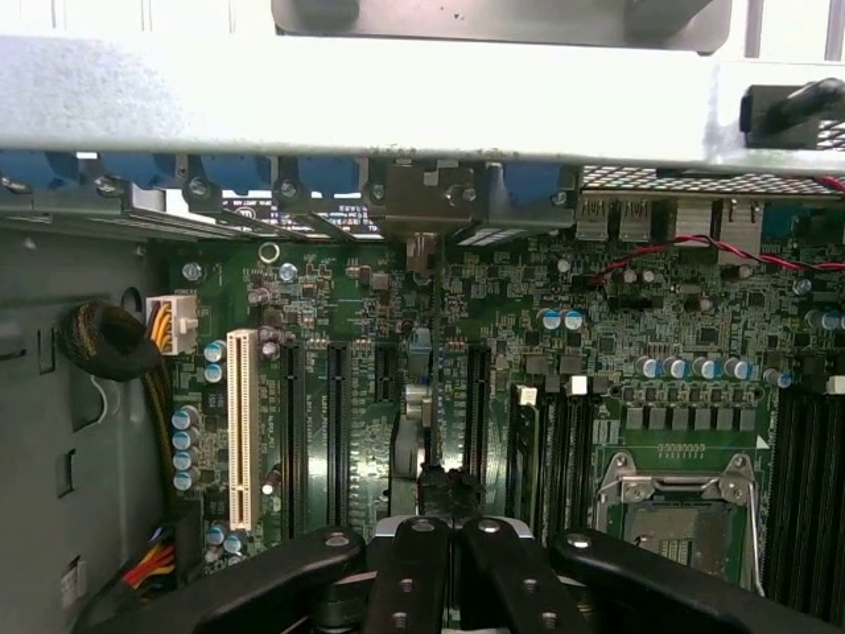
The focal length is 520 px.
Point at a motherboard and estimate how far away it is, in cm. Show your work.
Pixel: (602, 386)
Endpoints: (174, 379), (779, 401)
Size in pixels = sqrt((779 - 174)^2 + (401 - 379)^2) = 605 px
Physical size: about 27.5 cm
Distance = focal length * physical size / size in pixels = 520 * 27.5 / 605 = 23.6 cm
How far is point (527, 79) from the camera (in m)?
0.08
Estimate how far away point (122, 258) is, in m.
0.20
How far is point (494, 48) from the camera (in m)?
0.07
